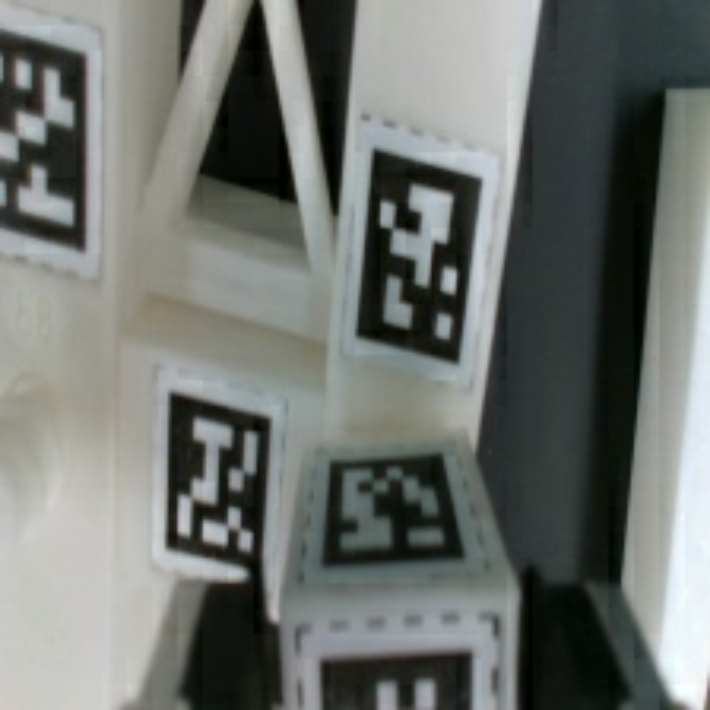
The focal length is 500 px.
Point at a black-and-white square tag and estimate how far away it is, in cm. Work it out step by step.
Pixel: (423, 226)
Opposite edges: (352, 244), (484, 262)
Span in the image = √((484 − 352)² + (262 − 244)²) = 133 px
Real span ≈ 2.4 cm
Distance from the camera = focal length × real span ÷ span in the image = 500 × 2.4 ÷ 133 = 9.0 cm
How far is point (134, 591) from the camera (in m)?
0.106
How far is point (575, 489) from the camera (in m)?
0.208
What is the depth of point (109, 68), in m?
0.087
